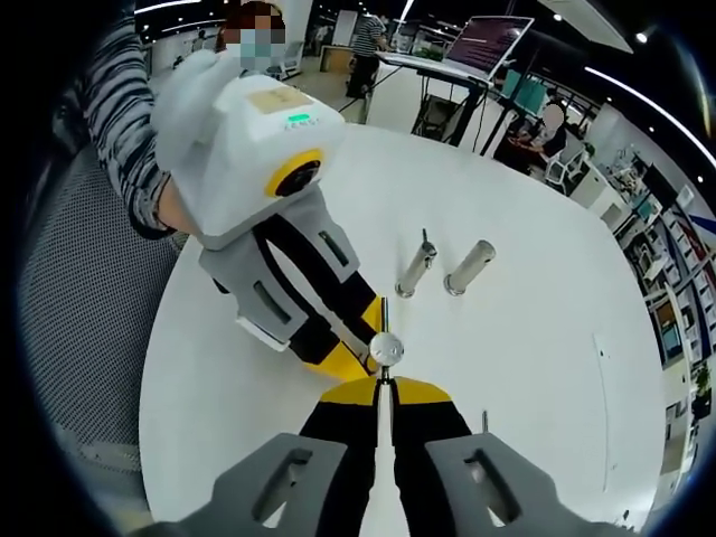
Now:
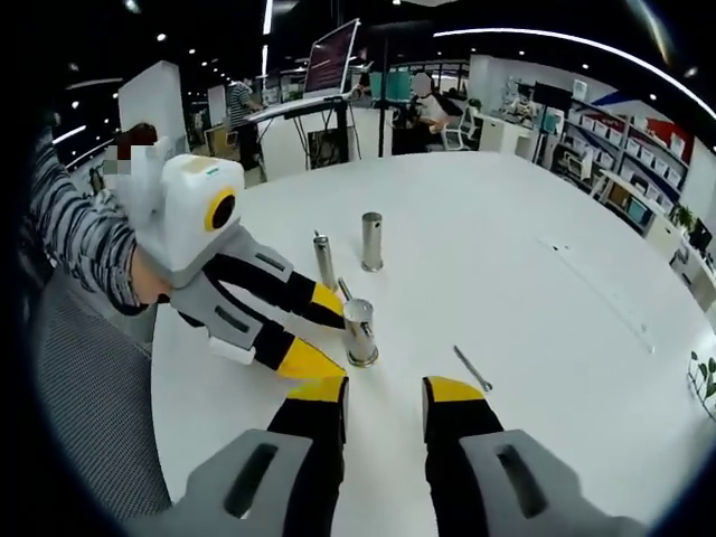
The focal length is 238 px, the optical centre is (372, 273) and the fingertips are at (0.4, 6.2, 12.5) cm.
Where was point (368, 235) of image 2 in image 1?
[471, 261]
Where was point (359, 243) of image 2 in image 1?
[456, 260]
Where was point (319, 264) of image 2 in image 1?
[411, 265]
